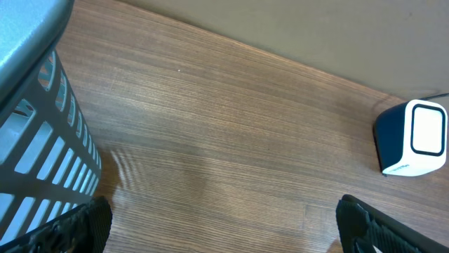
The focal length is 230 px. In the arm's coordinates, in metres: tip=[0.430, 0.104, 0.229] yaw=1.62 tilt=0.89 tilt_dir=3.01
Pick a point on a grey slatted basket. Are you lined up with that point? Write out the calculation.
Grey slatted basket: at (50, 160)
Spot straight below the gripper: (185, 221)
Error right in the picture ≈ -0.098 m
Error up in the picture ≈ 0.029 m
Picture right, in the arm's axes = (cos(yaw), sin(yaw)) = (cos(1.62), sin(1.62)) = (-0.049, 0.999)
Picture up, in the arm's axes = (-sin(yaw), cos(yaw)) = (-0.999, -0.049)
Move = error right * picture right + error up * picture up = -0.098 * (-0.049, 0.999) + 0.029 * (-0.999, -0.049) = (-0.024, -0.099) m
Goal = tip + move = (0.430, 0.104) + (-0.024, -0.099) = (0.406, 0.005) m
Length of the move = sqrt((-0.024)^2 + (-0.099)^2) = 0.102 m
Lined up (within 0.02 m)? 0.102 >= 0.02, so no
